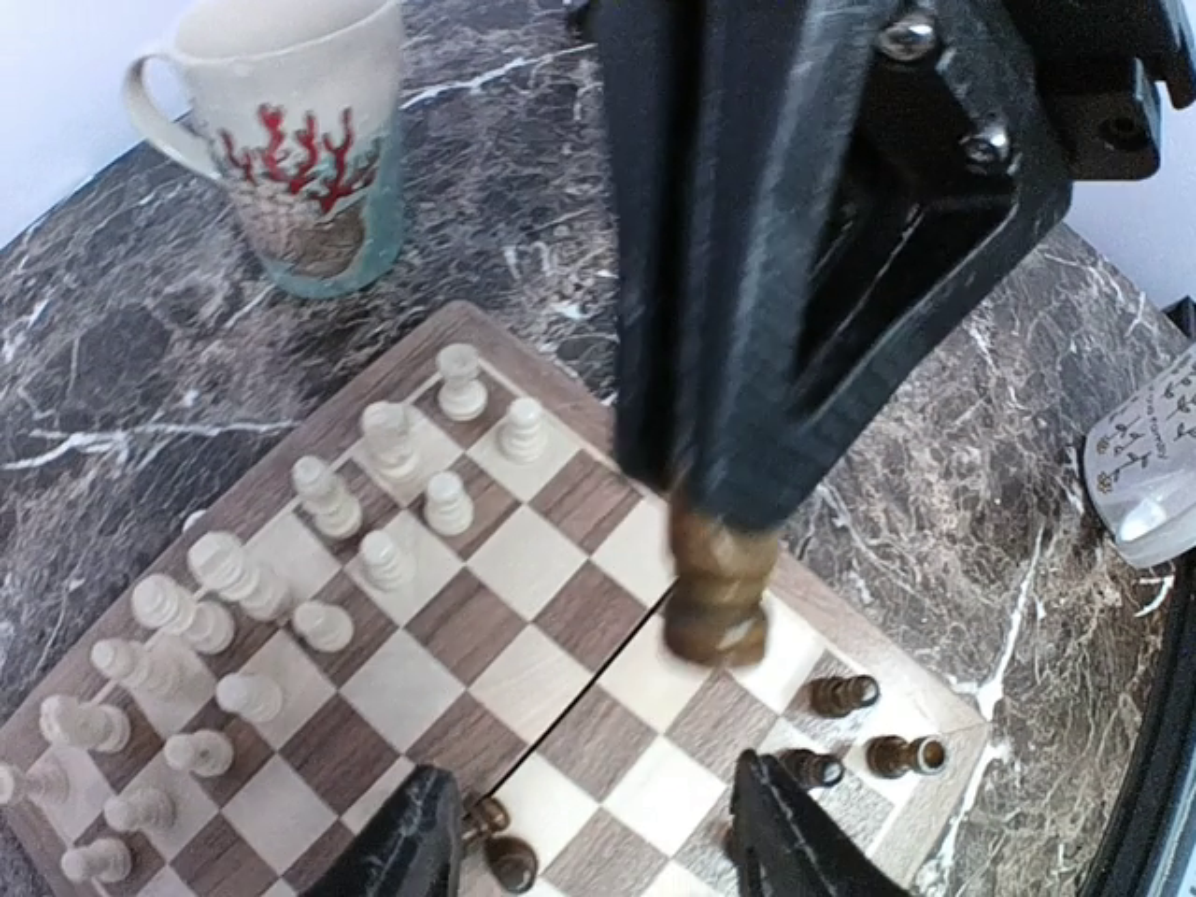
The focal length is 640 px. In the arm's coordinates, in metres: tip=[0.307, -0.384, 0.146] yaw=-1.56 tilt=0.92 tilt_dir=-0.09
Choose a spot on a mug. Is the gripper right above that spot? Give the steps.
Mug: pixel (292, 83)
Spot straight below the gripper: (552, 780)
Gap right in the image ≈ -0.098 m
Gap up in the image ≈ 0.197 m
Image right, in the arm's axes = (cos(yaw), sin(yaw)) = (cos(-1.56), sin(-1.56)) = (0.011, -1.000)
Image up, in the arm's axes = (-sin(yaw), cos(yaw)) = (1.000, 0.011)
Move = gap right × image right + gap up × image up = -0.098 × (0.011, -1.000) + 0.197 × (1.000, 0.011) = (0.196, 0.100) m
New position = tip + move = (0.307, -0.384) + (0.196, 0.100) = (0.503, -0.284) m
Distance to move = √(0.196² + 0.100²) = 0.220 m
Lined up (within 0.02 m)? 0.220 ≥ 0.02, so no
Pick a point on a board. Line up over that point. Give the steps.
Board: pixel (516, 671)
Spot straight below the gripper: (552, 780)
Gap right in the image ≈ -0.012 m
Gap up in the image ≈ 0.035 m
Image right, in the arm's axes = (cos(yaw), sin(yaw)) = (cos(-1.56), sin(-1.56)) = (0.011, -1.000)
Image up, in the arm's axes = (-sin(yaw), cos(yaw)) = (1.000, 0.011)
Move = gap right × image right + gap up × image up = -0.012 × (0.011, -1.000) + 0.035 × (1.000, 0.011) = (0.035, 0.012) m
New position = tip + move = (0.307, -0.384) + (0.035, 0.012) = (0.342, -0.372) m
Distance to move = √(0.035² + 0.012²) = 0.037 m
Lined up before the move (within 0.02 m)? 0.037 ≥ 0.02, so no
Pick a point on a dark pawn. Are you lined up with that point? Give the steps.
Dark pawn: pixel (836, 696)
Spot straight below the gripper: (552, 780)
Gap right in the image ≈ 0.095 m
Gap up in the image ≈ 0.023 m
Image right, in the arm's axes = (cos(yaw), sin(yaw)) = (cos(-1.56), sin(-1.56)) = (0.011, -1.000)
Image up, in the arm's axes = (-sin(yaw), cos(yaw)) = (1.000, 0.011)
Move = gap right × image right + gap up × image up = 0.095 × (0.011, -1.000) + 0.023 × (1.000, 0.011) = (0.024, -0.095) m
New position = tip + move = (0.307, -0.384) + (0.024, -0.095) = (0.331, -0.479) m
Distance to move = √(0.024² + (-0.095)²) = 0.098 m
Lined up (within 0.02 m)? 0.098 ≥ 0.02, so no
